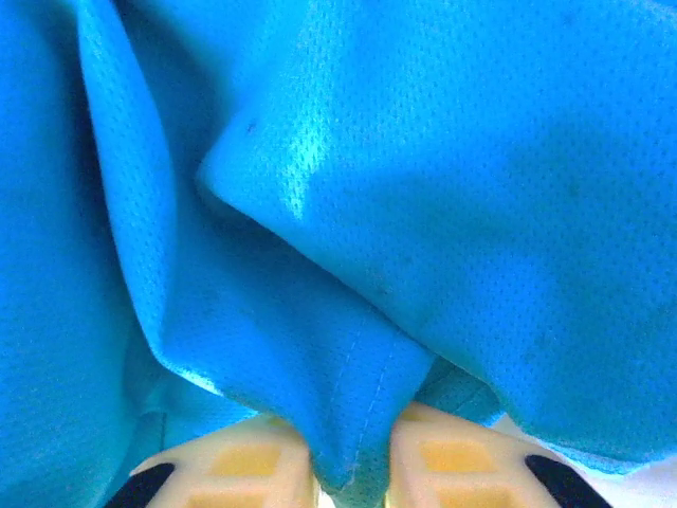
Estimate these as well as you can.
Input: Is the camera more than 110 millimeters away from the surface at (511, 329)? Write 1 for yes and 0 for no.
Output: 0
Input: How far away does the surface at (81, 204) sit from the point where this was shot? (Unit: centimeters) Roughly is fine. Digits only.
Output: 8
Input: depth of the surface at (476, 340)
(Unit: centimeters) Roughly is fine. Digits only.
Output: 8
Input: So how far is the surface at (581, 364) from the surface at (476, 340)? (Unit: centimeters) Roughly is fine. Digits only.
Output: 2
